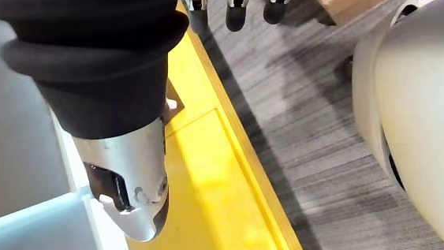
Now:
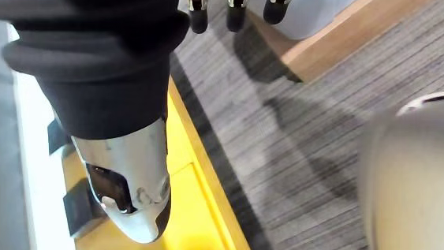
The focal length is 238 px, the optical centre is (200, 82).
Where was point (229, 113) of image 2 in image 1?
[251, 60]
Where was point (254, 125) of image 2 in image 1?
[277, 72]
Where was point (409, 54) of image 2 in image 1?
out of view
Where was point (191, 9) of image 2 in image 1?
on the gripper
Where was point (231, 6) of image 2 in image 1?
on the gripper
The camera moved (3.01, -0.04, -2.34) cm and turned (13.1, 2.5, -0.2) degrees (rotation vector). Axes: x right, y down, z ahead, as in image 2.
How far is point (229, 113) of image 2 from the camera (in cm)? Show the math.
Match in image 1: (251, 60)
Lens distortion: small
Corrected for the turn = (251, 60) rotated by (-13.1, -2.5, 0.2) degrees = (240, 115)
Parallax in x = 240 - 229 = 11 px
Pixels from centre = 240 - 200 = 40 px
Depth = (focal length × move right - pixels from centre × move ahead) / parallax = (238 × 3.01 - 40 × (-2.34)) / 11 = (716.38 - (-93.6)) / 11 = 809.98 / 11 = 73.6 cm
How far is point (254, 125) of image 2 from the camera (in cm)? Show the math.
Match in image 1: (277, 72)
Lens distortion: small
Corrected for the turn = (277, 72) rotated by (-13.1, -2.5, 0.2) degrees = (267, 127)
Parallax in x = 267 - 254 = 13 px
Pixels from centre = 267 - 200 = 67 px
Depth = (focal length × move right - pixels from centre × move ahead) / parallax = (238 × 3.01 - 67 × (-2.34)) / 13 = (716.38 - (-156.78)) / 13 = 873.16 / 13 = 67.2 cm
